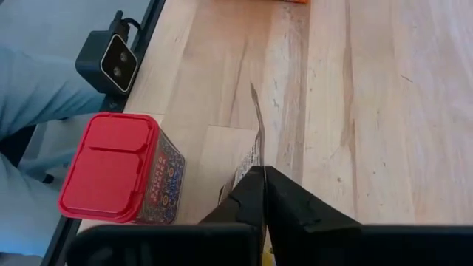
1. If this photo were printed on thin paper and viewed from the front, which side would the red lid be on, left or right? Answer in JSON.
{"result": "left"}
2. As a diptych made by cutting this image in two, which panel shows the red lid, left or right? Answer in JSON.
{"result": "left"}
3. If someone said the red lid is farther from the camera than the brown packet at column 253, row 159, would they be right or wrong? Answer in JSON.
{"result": "wrong"}
